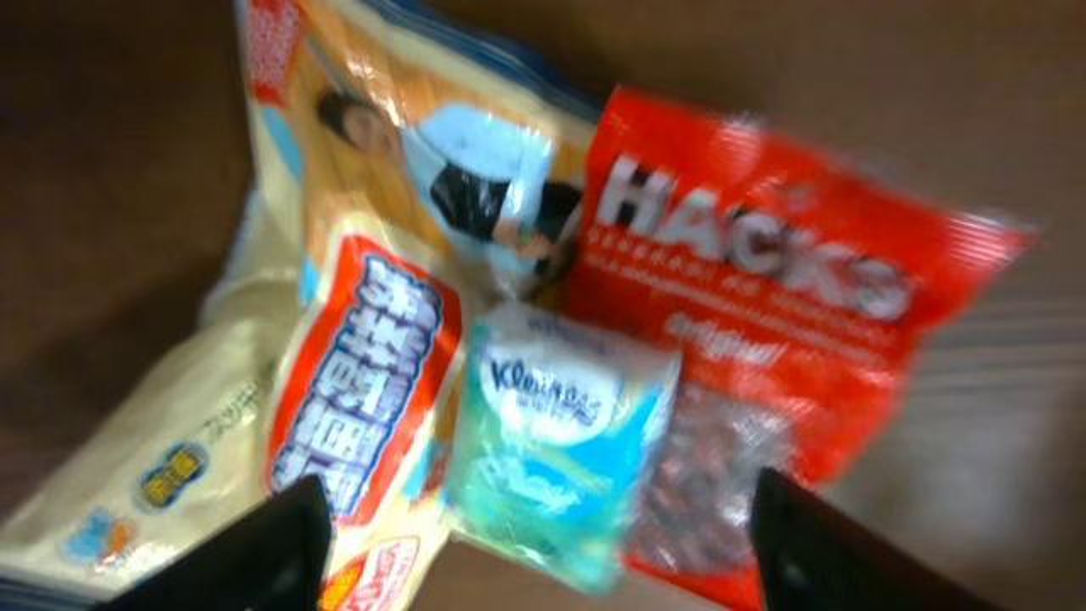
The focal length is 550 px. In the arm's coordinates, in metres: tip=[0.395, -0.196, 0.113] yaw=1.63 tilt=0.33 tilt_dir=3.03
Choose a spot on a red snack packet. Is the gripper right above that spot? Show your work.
Red snack packet: at (759, 262)
Spot straight below the gripper: (531, 416)
Gap right in the picture: about 0.063 m
Gap up in the picture: about 0.039 m
Picture right, in the arm's axes = (cos(yaw), sin(yaw)) = (cos(1.63), sin(1.63)) = (-0.059, 0.998)
Picture up, in the arm's axes = (-sin(yaw), cos(yaw)) = (-0.998, -0.059)
Move = gap right * picture right + gap up * picture up = 0.063 * (-0.059, 0.998) + 0.039 * (-0.998, -0.059) = (-0.043, 0.061) m
Target = tip + move = (0.395, -0.196) + (-0.043, 0.061) = (0.352, -0.135) m
Length of the move = sqrt((-0.043)^2 + 0.061^2) = 0.075 m
Lined up (within 0.02 m)? 0.075 >= 0.02, so no
